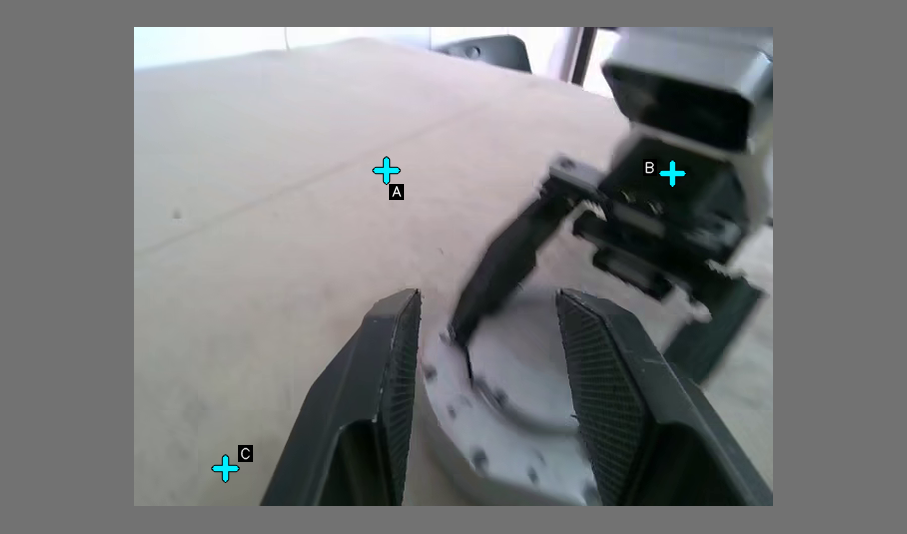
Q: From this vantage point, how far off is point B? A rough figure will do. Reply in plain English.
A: Estimated at 13 centimetres.
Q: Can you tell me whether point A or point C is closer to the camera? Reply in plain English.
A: Should be point C.
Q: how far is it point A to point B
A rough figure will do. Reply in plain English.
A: roughly 23 centimetres
